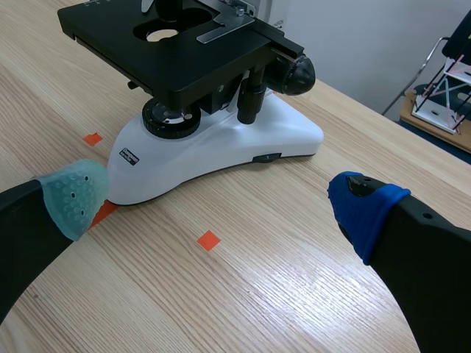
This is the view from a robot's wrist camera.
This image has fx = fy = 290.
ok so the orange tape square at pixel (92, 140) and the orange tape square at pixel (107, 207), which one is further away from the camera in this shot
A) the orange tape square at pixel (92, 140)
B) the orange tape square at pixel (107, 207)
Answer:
A
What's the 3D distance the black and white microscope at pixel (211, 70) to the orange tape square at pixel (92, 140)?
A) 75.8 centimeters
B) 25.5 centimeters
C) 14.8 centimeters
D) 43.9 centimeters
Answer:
B
